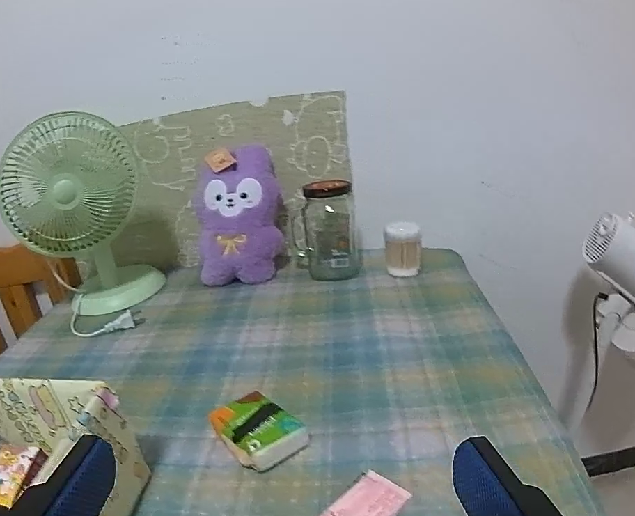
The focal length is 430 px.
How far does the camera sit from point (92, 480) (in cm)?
8.3

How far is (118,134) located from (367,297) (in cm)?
41.0

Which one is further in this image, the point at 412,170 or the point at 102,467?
the point at 412,170

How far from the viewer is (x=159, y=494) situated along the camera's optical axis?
278 mm

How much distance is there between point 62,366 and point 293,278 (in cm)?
36.2

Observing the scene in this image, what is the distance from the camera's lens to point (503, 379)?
14.94 inches

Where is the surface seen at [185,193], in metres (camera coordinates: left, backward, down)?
(0.229, -0.727, -0.117)

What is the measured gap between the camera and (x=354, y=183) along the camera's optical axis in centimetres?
71.3

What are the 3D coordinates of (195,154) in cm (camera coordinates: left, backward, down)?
(20.5, -70.3, -18.1)

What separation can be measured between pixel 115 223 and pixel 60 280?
0.885 feet

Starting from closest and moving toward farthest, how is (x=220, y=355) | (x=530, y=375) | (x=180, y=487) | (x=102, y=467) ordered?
(x=102, y=467)
(x=180, y=487)
(x=530, y=375)
(x=220, y=355)

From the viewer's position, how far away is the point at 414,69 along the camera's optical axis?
0.64 m

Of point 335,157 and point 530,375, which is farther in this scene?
point 335,157

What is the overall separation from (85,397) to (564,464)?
369mm

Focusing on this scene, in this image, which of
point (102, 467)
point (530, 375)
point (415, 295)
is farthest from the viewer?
point (415, 295)

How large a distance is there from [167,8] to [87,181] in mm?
341

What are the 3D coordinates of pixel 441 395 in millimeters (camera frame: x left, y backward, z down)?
(-116, -368, 123)

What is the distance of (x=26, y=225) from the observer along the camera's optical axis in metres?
0.51

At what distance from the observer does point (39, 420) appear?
0.27 m

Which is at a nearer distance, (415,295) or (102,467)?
(102,467)

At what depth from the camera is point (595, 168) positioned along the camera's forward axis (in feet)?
2.21

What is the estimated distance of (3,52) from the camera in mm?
618

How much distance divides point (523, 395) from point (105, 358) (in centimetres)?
48.2
